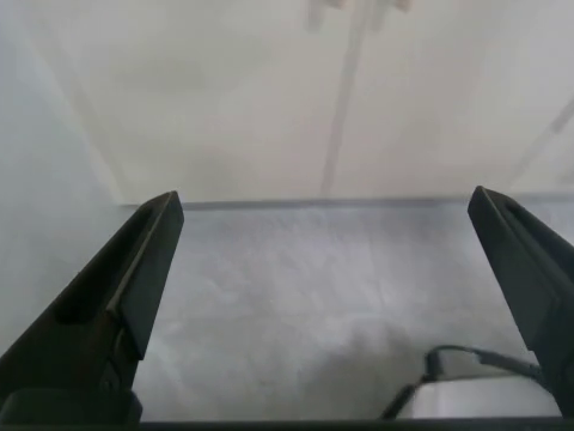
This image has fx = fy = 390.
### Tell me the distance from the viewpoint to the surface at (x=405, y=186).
0.788 meters

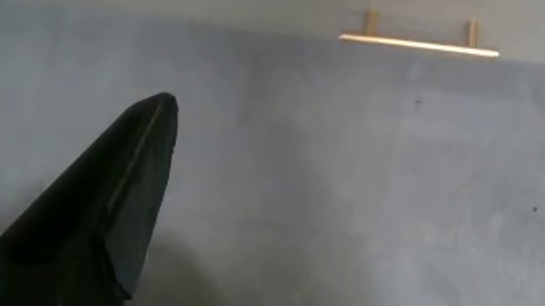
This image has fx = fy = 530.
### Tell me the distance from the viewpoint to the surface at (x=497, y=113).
0.628 meters

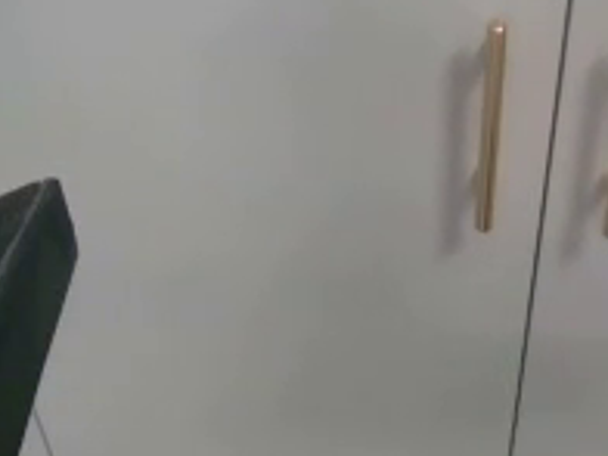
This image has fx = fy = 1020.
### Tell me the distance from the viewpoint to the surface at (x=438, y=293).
0.678 meters

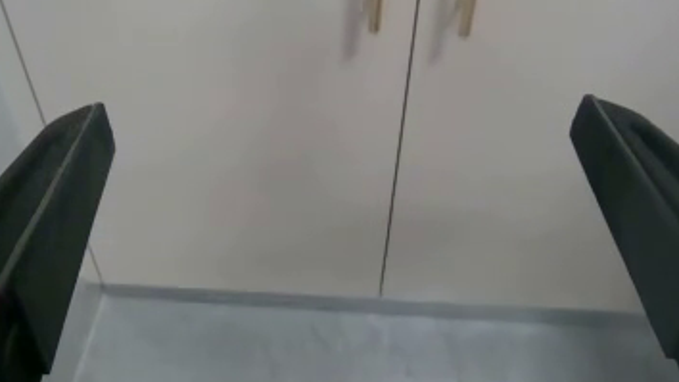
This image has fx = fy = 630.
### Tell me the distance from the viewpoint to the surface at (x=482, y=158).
0.666 meters

